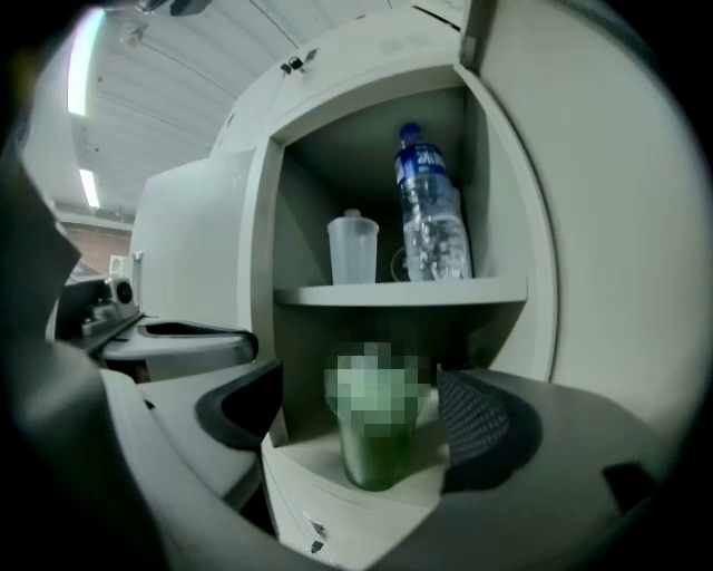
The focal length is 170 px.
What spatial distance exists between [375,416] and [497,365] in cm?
16.9

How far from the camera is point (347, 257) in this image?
19.2 centimetres

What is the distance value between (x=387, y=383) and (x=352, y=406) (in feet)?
0.112

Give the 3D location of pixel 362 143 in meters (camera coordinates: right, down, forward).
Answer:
(0.009, -0.229, 0.225)

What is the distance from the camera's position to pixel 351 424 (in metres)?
0.120

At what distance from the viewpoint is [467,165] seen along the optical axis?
216 mm

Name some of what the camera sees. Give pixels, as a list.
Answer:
- open locker [524,222]
- water bottle [429,212]
- green cup [377,455]

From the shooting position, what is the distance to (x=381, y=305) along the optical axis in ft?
0.540

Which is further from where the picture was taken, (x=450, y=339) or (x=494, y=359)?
(x=450, y=339)

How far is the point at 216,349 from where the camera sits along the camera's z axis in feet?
0.273

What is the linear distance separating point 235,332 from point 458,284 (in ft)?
0.610

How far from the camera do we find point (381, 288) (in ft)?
0.540

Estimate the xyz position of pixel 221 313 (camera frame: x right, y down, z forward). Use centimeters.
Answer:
(-16.7, 3.6, 17.3)

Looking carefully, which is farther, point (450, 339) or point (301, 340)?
point (450, 339)

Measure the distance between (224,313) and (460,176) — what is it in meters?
0.459

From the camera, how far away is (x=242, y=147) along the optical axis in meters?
0.211

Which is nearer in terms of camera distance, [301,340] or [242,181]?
[242,181]

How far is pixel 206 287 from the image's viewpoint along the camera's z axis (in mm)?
171
